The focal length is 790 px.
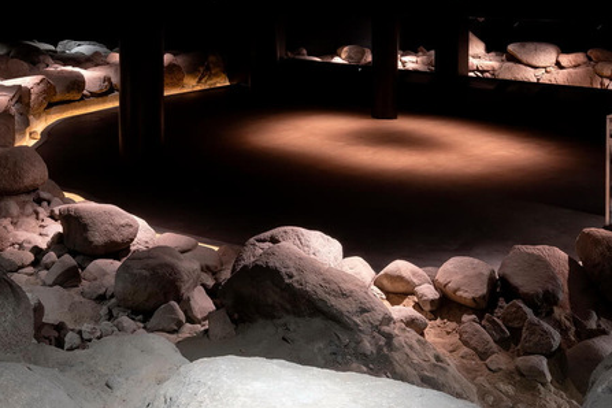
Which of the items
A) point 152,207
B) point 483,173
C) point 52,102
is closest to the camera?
point 152,207

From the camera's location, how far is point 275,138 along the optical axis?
452 inches

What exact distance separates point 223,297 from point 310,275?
1.94 feet

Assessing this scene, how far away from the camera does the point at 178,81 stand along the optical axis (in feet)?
51.6

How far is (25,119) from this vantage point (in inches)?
438

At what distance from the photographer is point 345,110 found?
14.3m

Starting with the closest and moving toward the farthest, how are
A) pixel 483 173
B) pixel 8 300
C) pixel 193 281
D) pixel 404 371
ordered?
pixel 8 300
pixel 404 371
pixel 193 281
pixel 483 173

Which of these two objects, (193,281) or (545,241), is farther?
(545,241)

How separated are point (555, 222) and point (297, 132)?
5.08 meters

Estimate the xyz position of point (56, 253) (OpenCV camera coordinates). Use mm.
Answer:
(-1881, 379, 5837)

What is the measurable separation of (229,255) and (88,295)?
1.34 meters

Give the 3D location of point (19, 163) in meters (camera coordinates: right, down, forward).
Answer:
(-2.56, -0.36, 6.85)

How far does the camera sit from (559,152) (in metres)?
10.9

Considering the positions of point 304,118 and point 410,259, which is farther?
point 304,118

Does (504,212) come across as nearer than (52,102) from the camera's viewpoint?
Yes

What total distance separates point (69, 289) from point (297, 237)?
5.13 feet

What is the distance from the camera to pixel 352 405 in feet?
6.99

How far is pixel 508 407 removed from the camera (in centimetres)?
415

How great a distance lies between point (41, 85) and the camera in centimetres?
1186

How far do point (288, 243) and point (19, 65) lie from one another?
9290 mm

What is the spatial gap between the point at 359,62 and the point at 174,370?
15.1 metres

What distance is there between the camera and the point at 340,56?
18084mm

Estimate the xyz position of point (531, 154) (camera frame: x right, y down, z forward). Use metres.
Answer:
(2.98, -0.68, 10.83)
